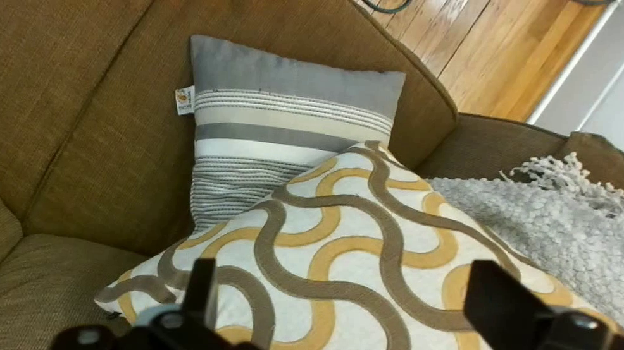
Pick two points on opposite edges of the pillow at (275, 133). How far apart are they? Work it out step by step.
Physical size: about 31.5 cm
Edge pixels: (196, 133), (390, 134)
Size in the image = sqrt((390 - 196)^2 + (134 - 133)^2) = 194 px
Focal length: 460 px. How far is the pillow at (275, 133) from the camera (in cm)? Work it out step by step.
Distance = focal length * physical size / size in the image = 460 * 31.5 / 194 = 74.7 cm
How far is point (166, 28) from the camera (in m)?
0.709
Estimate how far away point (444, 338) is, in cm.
42.7
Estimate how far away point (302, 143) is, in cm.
69.1
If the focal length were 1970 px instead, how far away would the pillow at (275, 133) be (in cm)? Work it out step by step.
Distance = focal length * physical size / size in the image = 1970 * 31.5 / 194 = 319.9 cm
